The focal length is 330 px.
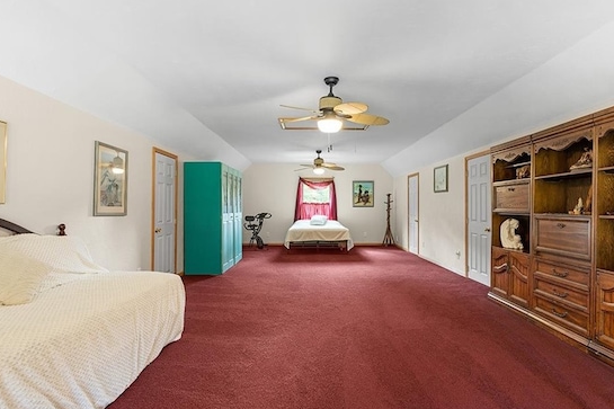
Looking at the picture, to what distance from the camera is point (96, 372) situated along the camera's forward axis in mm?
1878

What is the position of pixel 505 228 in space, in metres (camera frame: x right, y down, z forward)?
(2.41, 0.29, 3.93)

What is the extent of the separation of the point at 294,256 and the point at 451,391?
5845 millimetres

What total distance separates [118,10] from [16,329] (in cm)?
196

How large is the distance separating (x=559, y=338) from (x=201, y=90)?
4328 millimetres

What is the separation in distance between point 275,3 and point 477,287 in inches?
177

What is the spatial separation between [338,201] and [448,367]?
25.5 ft

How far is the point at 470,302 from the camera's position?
13.2 ft

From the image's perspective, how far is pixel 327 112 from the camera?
11.0ft

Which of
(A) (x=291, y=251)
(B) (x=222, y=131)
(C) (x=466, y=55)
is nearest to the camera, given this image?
(C) (x=466, y=55)

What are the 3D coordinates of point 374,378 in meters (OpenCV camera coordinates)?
(0.48, 1.22, 2.29)

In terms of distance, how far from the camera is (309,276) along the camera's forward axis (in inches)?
220

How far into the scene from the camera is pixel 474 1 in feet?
6.81

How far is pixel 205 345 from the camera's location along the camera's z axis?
285cm

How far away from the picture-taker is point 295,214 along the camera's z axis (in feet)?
32.7

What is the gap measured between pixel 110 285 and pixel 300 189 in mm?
7649

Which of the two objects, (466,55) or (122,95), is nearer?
(466,55)

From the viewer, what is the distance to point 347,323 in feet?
11.0

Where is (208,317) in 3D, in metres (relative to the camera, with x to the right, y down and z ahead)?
(-1.05, 1.21, 3.57)

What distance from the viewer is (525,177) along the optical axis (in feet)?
12.2

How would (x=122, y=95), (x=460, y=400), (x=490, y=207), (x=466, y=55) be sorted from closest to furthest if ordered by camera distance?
(x=460, y=400)
(x=466, y=55)
(x=122, y=95)
(x=490, y=207)

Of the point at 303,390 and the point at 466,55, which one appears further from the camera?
the point at 466,55

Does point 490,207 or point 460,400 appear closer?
point 460,400
